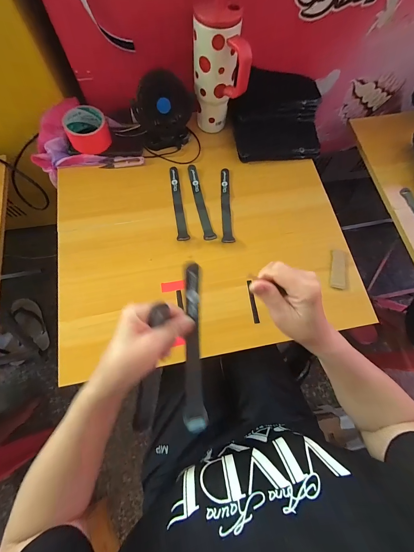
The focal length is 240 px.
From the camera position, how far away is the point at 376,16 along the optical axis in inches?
19.28

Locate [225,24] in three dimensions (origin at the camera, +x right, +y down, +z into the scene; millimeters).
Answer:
(32, -430, 409)

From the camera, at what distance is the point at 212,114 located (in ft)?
1.826

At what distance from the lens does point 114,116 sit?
23.61 inches

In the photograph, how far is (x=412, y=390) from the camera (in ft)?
3.381

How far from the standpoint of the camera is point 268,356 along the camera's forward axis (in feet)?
1.688

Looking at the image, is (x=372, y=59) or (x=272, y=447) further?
(x=372, y=59)

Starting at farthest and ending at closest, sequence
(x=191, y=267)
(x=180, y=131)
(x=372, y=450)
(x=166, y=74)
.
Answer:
(x=180, y=131) → (x=166, y=74) → (x=372, y=450) → (x=191, y=267)

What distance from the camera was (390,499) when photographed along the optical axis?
374mm

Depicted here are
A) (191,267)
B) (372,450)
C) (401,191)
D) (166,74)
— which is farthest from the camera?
(401,191)

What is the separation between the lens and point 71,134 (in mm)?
518

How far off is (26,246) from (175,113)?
79.5cm

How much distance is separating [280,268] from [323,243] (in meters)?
0.303

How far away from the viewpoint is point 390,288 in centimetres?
104.4

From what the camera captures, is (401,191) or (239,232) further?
(401,191)

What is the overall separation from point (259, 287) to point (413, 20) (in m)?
0.701

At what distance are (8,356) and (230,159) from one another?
43.20 inches

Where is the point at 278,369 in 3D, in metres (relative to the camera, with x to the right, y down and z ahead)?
(0.151, 0.197, 0.505)

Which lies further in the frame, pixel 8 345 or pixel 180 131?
pixel 8 345

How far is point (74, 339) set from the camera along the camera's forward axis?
42.3 centimetres

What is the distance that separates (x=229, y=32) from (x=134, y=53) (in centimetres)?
19.9

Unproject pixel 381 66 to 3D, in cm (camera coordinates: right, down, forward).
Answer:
(42.8, -51.3, 58.7)

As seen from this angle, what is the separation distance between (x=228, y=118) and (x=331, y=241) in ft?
1.257
